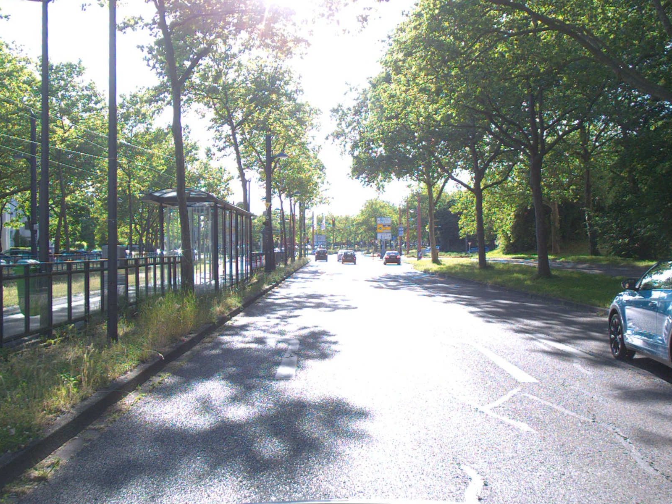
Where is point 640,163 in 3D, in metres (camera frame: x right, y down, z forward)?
(16.38, -4.54, 36.58)

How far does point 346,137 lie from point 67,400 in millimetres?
55543

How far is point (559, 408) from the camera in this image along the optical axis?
667 cm

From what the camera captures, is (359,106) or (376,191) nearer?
(359,106)

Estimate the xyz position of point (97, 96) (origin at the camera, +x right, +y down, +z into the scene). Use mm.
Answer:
(-13872, -8632, 39327)

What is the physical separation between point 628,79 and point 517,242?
175 ft

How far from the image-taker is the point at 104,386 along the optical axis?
21.9 ft

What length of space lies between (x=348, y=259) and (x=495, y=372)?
226ft

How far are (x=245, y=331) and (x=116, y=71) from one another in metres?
5.20

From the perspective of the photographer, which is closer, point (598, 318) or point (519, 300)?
point (598, 318)

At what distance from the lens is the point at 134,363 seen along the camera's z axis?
780 centimetres

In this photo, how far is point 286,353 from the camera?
9870 mm

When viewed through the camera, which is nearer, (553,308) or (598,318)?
(598,318)

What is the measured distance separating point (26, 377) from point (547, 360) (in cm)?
679

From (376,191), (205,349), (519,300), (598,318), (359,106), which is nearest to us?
(205,349)

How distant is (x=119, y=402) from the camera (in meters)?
6.48

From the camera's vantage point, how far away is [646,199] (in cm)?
3489

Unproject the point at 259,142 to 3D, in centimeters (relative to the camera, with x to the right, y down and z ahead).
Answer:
(-467, -639, 4134)

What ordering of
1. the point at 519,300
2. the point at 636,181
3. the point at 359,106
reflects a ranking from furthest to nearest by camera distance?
the point at 359,106
the point at 636,181
the point at 519,300

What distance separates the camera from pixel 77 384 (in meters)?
6.29

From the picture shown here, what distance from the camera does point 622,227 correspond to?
1611 inches

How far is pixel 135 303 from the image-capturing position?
41.6ft

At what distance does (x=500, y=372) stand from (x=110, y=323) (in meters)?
5.26
